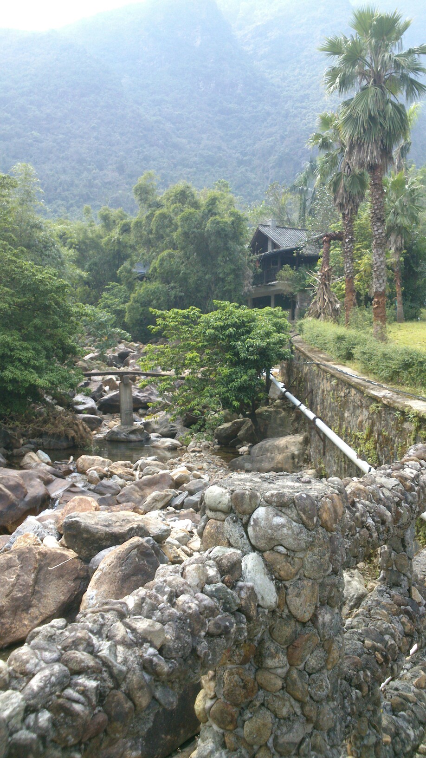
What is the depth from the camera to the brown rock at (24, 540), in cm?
562.9
